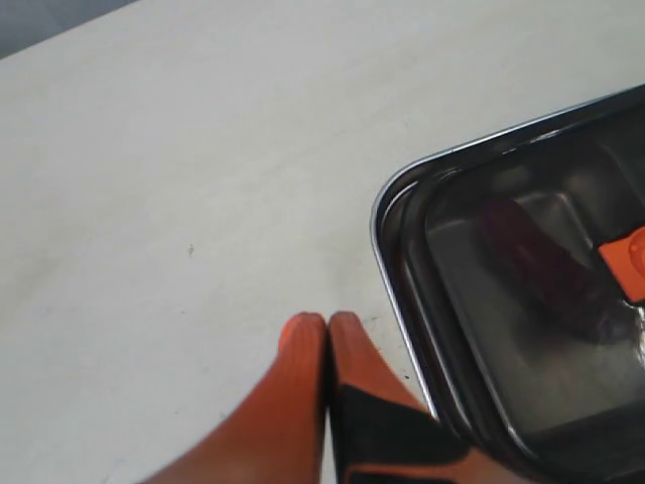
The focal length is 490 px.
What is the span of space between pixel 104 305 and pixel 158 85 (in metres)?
0.166

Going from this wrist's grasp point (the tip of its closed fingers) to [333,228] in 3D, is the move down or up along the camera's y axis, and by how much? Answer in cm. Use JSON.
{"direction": "up", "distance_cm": 2.6}

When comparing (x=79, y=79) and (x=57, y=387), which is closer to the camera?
(x=57, y=387)

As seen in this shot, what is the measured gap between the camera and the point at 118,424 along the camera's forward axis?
10.78 inches

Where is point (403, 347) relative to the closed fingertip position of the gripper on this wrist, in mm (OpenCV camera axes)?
(43, 37, 148)

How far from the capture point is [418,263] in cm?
21.1

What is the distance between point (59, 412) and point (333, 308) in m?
0.164

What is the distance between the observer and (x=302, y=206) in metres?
0.311

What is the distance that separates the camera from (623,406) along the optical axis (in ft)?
0.792

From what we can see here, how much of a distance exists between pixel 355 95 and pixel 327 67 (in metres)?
0.033

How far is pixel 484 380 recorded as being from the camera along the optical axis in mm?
254

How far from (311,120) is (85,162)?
0.162m

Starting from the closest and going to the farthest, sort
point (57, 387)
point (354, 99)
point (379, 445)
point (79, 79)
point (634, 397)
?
point (379, 445), point (634, 397), point (57, 387), point (354, 99), point (79, 79)

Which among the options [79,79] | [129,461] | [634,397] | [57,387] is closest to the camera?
[634,397]

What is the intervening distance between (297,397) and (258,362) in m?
0.205

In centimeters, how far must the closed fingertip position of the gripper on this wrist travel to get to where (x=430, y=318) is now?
9.3

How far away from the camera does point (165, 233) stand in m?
0.318

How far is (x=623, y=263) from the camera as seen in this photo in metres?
0.204

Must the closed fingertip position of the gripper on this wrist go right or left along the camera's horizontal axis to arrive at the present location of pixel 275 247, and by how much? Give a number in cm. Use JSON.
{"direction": "left", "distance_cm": 3.0}

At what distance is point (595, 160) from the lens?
0.850 feet

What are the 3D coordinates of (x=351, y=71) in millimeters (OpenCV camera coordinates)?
(21, -104, 348)

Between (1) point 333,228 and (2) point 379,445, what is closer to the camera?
(2) point 379,445

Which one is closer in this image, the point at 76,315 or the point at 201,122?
the point at 76,315

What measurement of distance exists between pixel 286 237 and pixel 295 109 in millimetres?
95

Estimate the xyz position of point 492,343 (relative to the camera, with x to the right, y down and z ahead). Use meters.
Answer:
(0.090, 0.065, 0.262)

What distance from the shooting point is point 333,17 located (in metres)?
0.371

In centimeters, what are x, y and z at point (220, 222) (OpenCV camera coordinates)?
(-6.4, 0.2, 31.5)
